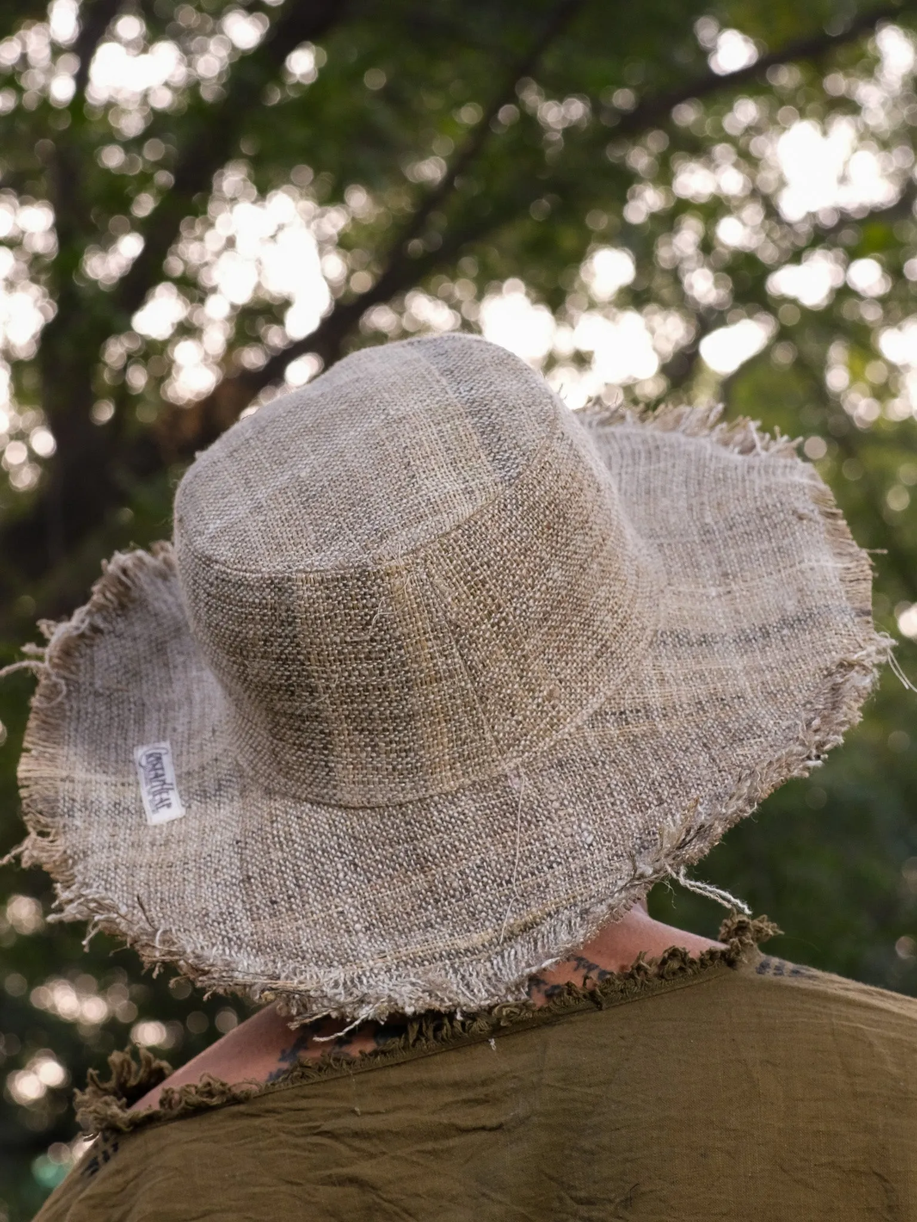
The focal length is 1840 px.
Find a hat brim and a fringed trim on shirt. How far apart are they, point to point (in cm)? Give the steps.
Hat brim: pixel (485, 838), depth: about 76.7 cm
Fringed trim on shirt: pixel (402, 1045), depth: about 74.0 cm
Difference across the image: about 8.7 cm
Depth difference = 76.7 - 74.0 = 2.7 cm
Distance = sqrt(difference across the image^2 + depth difference^2) = sqrt(8.7^2 + 2.7^2) = 9.1 cm
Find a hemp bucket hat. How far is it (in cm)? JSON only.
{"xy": [436, 683], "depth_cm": 77.0}
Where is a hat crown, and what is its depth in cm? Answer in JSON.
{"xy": [410, 574], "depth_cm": 75.6}
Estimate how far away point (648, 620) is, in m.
0.832
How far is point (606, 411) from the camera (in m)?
0.990
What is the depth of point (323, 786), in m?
0.802
